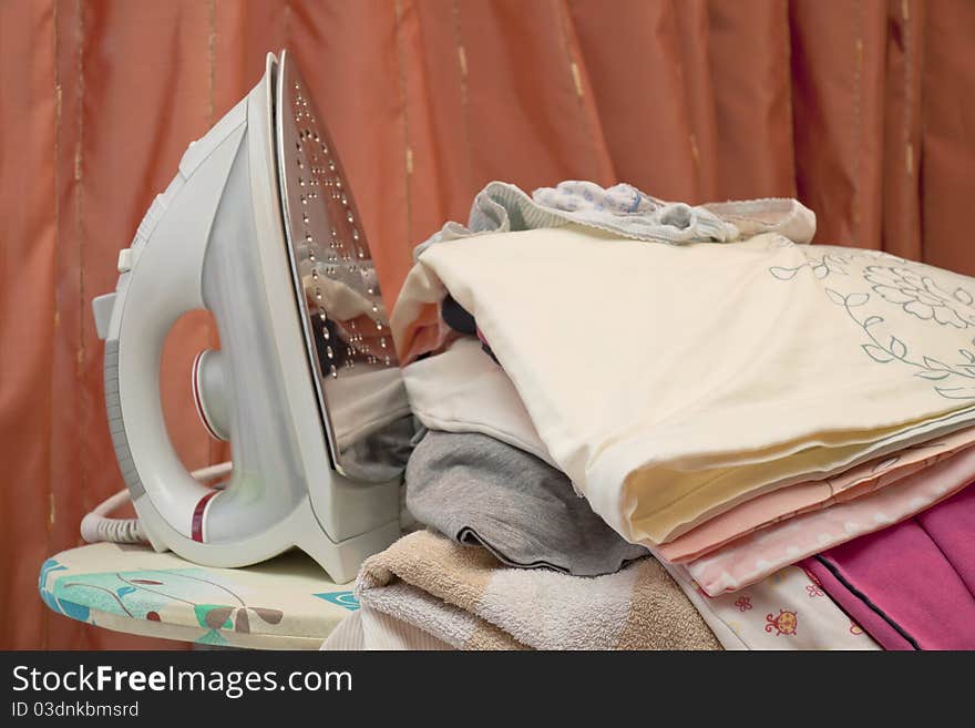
The object referred to as the steam iron at <270, 349> is roughly 11.6 inches long.
